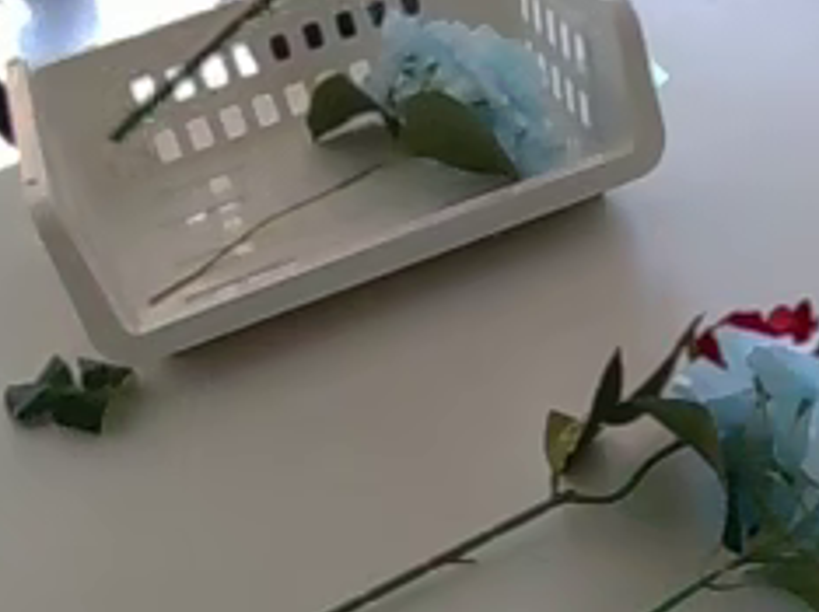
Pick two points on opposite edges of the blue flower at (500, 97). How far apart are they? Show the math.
Physical span ≈ 13.7 cm
Edge pixels: (382, 40), (567, 130)
Span in the image = √((567 − 382)² + (130 − 40)²) = 206 px
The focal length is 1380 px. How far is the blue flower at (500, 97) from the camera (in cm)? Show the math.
Distance from the camera = focal length × physical span / span in the image = 1380 × 13.7 / 206 = 91.8 cm
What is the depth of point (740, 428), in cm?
57.2
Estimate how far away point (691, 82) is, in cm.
97.2
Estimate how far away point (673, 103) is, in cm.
95.5
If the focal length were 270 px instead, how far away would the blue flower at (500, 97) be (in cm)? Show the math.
Distance from the camera = focal length × physical span / span in the image = 270 × 13.7 / 206 = 18.0 cm
